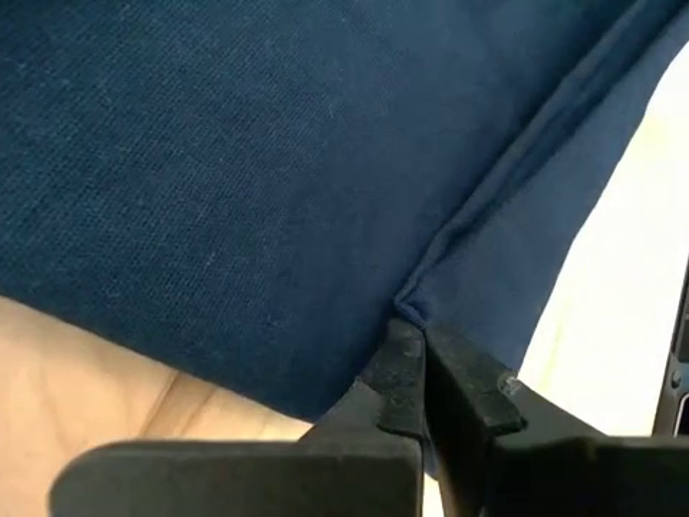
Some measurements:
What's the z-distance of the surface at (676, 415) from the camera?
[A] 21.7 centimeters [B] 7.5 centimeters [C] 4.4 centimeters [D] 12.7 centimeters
[A]
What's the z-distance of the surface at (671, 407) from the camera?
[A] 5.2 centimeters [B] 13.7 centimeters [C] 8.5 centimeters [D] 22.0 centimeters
[D]
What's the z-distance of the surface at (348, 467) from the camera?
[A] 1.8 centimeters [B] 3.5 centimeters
[B]
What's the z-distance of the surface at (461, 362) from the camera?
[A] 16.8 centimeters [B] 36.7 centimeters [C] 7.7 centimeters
[C]
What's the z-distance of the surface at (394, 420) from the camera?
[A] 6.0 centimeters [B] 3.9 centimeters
[A]
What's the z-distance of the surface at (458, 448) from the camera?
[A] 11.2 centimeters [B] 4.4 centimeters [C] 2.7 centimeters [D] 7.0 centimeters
[D]
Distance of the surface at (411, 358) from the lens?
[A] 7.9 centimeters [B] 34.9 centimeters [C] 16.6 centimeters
[A]
